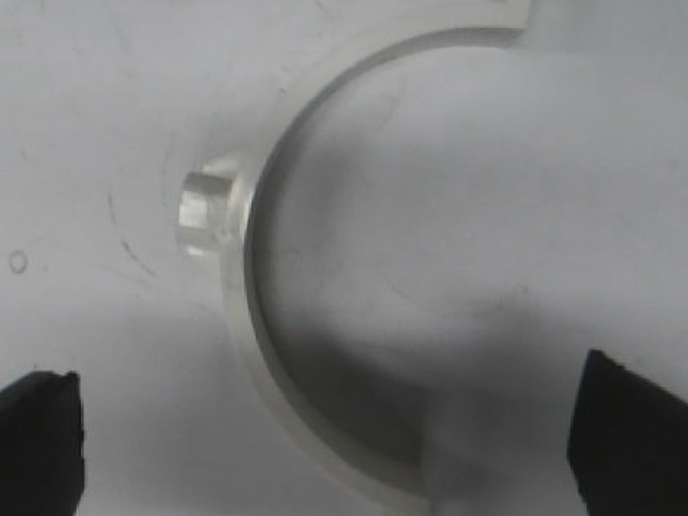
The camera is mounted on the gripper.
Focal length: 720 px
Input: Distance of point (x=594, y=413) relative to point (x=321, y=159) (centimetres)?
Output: ~10.6 centimetres.
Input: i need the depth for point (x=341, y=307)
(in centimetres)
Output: ~18.9 centimetres.
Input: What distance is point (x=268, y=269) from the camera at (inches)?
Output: ~7.4 inches.
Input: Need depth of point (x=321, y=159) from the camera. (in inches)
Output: ~7.4 inches.
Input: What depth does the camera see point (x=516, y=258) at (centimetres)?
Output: ~18.9 centimetres.
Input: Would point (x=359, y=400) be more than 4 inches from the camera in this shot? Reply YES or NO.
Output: YES.
